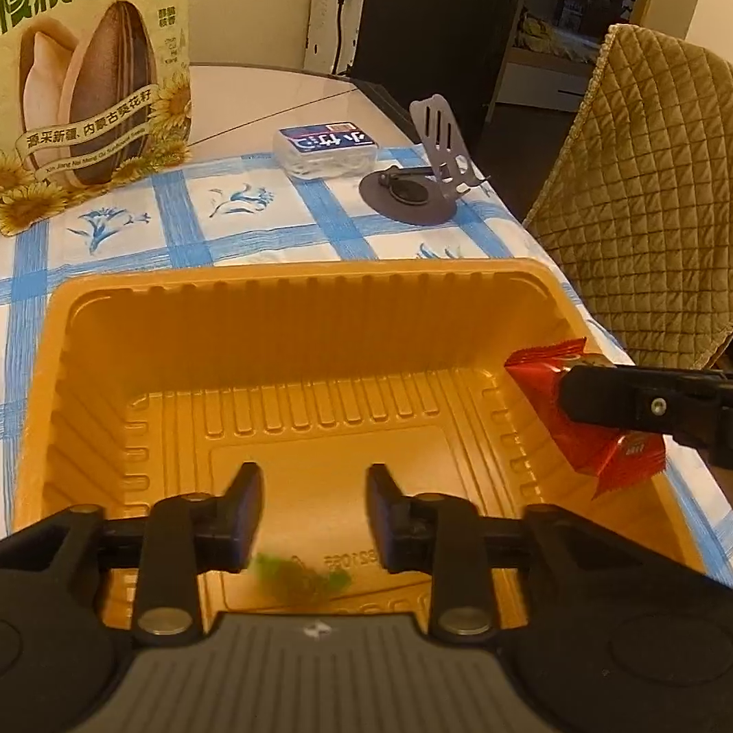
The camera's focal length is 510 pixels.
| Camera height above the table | 233 millimeters. |
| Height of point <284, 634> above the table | 166 millimeters. |
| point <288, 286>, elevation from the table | 61 millimeters. |
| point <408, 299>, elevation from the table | 51 millimeters. |
